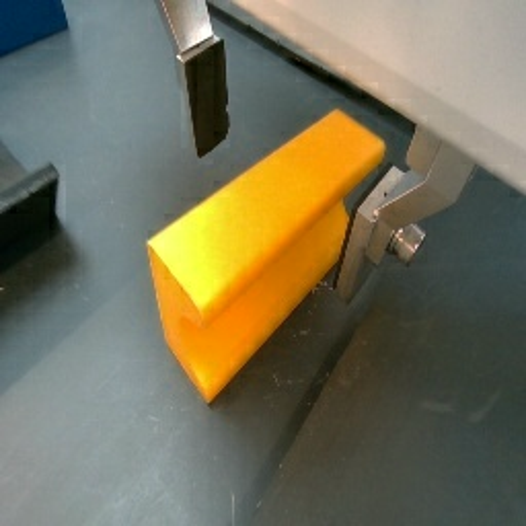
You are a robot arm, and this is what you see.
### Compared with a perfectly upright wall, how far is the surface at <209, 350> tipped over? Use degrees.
Around 49°.

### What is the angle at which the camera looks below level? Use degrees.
Around 49°.

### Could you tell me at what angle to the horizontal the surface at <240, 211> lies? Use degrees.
Around 1°.

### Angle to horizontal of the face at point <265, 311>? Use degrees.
Around 56°.

